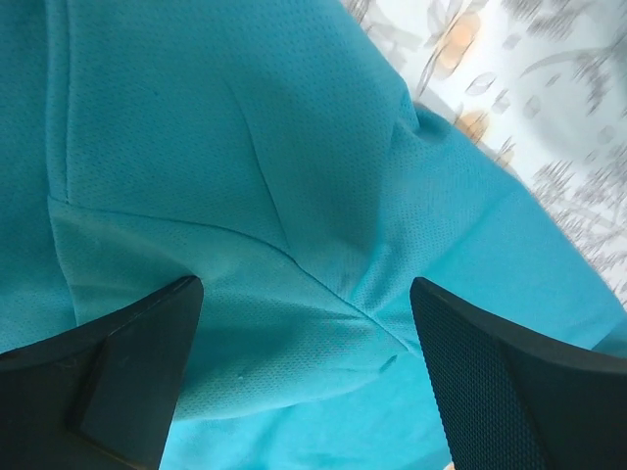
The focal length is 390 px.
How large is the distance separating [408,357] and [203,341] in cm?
11.6

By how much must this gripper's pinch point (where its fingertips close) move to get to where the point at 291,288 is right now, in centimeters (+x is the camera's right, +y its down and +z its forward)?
(-0.4, 0.2, 0.4)

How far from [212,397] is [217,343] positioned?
0.076 ft

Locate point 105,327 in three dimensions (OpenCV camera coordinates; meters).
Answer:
(-0.048, 0.021, 0.091)

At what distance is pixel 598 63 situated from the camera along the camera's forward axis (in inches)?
5.63

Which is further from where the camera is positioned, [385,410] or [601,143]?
[385,410]

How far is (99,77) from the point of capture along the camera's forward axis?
9.4 centimetres

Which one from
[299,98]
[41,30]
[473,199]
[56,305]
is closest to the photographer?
[41,30]

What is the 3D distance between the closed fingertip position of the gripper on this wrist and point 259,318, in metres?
0.026

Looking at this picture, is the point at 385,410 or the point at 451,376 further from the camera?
the point at 385,410

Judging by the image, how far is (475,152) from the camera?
5.81 inches

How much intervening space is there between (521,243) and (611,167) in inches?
2.27

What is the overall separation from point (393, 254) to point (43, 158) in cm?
12.4

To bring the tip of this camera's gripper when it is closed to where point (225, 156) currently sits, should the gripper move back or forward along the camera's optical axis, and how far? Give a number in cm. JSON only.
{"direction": "back", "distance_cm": 3.3}

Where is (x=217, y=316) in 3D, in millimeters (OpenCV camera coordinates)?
(-36, 31, 154)

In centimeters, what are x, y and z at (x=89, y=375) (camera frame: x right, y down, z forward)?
(-4.3, 2.7, 7.6)

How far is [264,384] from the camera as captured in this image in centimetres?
16.6

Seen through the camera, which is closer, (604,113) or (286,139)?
(286,139)

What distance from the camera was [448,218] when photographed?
6.29 inches

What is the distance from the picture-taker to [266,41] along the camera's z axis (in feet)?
0.322

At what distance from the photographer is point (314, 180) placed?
0.129 m

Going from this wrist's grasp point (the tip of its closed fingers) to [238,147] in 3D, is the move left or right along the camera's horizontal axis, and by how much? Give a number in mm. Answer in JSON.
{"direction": "left", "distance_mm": 19}

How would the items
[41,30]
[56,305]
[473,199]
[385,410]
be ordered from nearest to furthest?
[41,30], [56,305], [473,199], [385,410]

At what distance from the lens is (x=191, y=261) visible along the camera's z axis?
13.3cm

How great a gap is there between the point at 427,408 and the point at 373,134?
21.6 cm

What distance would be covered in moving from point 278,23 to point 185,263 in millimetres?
81

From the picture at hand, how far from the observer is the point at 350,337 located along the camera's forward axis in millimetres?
177
